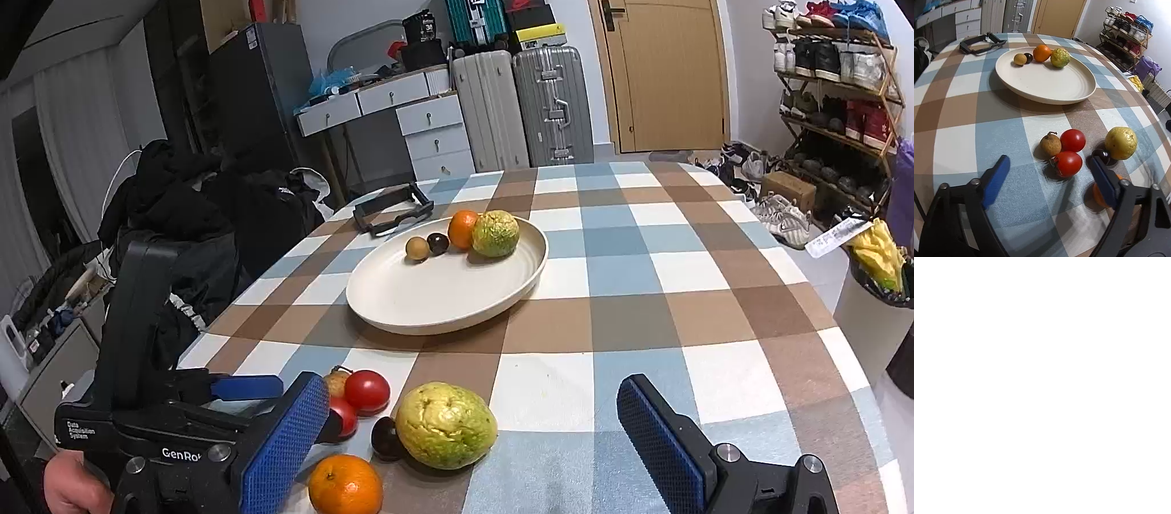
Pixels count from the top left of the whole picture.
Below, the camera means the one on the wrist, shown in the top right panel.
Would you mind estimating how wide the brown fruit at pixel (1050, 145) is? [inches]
I'd estimate 0.9 in.
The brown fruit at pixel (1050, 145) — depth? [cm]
12.5 cm, roughly.
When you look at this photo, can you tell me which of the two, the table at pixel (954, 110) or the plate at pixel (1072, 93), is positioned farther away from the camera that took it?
That would be the plate.
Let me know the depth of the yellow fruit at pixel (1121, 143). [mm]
Looks like 127 mm.
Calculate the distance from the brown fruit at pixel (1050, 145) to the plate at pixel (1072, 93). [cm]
The distance is about 12.8 cm.
